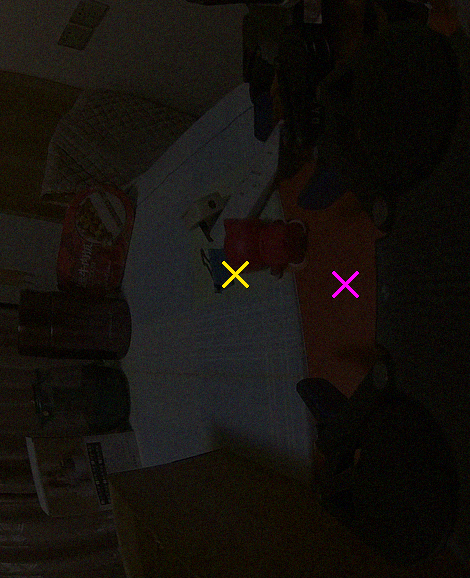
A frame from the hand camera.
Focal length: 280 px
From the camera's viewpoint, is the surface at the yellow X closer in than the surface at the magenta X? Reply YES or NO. NO.
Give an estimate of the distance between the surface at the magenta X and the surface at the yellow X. 4.0 inches.
